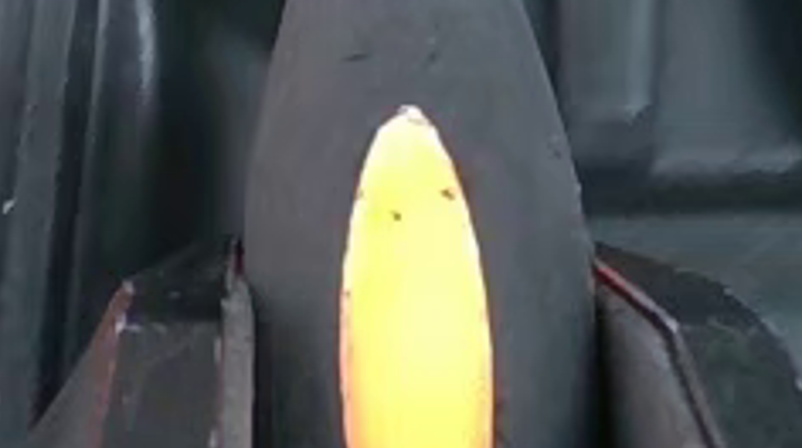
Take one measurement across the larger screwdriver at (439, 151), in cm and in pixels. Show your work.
Physical span ≈ 2.0 cm
Endpoints: (256, 157), (565, 148)
Span in the image = √((565 − 256)² + (157 − 148)²) = 309 px
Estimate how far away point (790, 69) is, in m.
0.13
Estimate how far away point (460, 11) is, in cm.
8.6
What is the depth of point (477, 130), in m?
0.08
